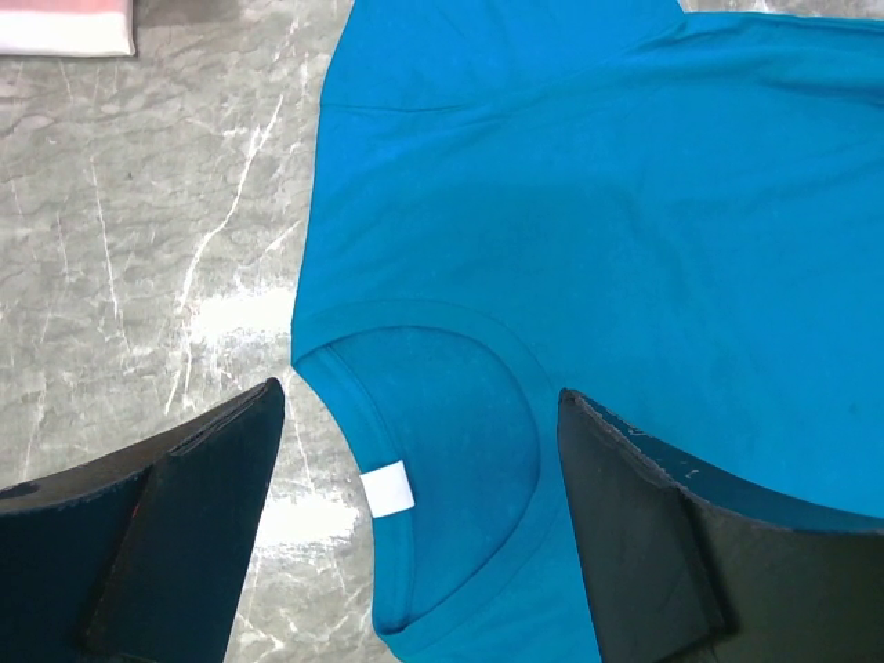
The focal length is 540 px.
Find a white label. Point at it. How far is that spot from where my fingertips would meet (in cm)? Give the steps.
Where the fingertips would meet: pixel (418, 399), depth ≈ 14.9 cm
White label: pixel (388, 489), depth ≈ 28.7 cm
Ahead = object depth − fingertip depth = 28.7 − 14.9 = 13.8 cm
Right of the fingertips ≈ -2.1 cm
Down from the fingertips ≈ 6.5 cm
Straight-line distance = √(ahead² + right² + down²) = √(13.8² + (-2.1)² + 6.5²) = 15.4 cm
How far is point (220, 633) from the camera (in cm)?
11.0
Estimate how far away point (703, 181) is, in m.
0.313
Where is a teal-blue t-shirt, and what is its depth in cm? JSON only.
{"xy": [615, 200], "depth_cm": 31.0}
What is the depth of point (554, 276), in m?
0.306
